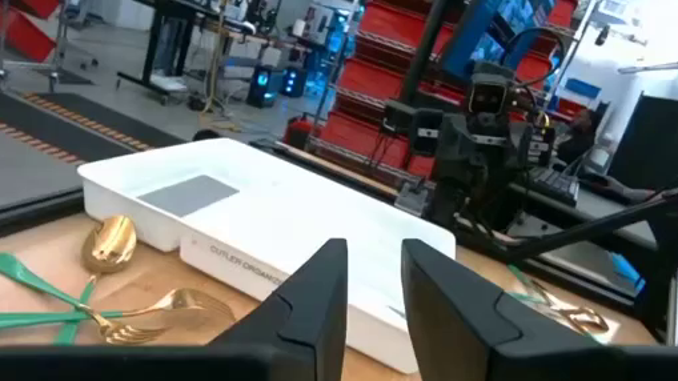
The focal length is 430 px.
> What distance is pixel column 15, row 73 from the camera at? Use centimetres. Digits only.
335.2
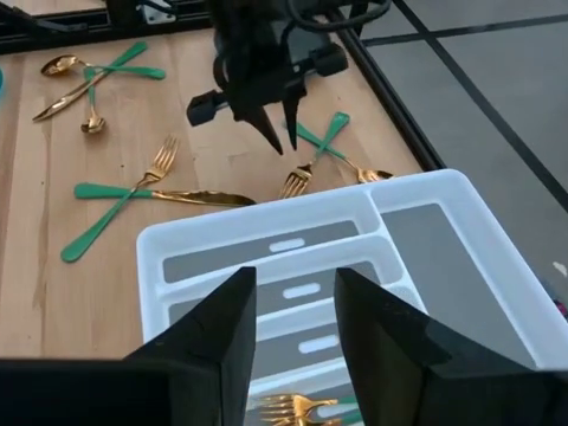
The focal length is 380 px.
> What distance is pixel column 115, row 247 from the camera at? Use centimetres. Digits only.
43.3
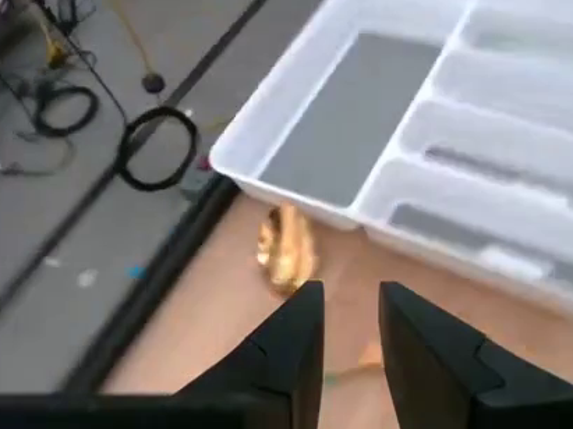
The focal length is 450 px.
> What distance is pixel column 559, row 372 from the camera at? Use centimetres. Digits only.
24.8
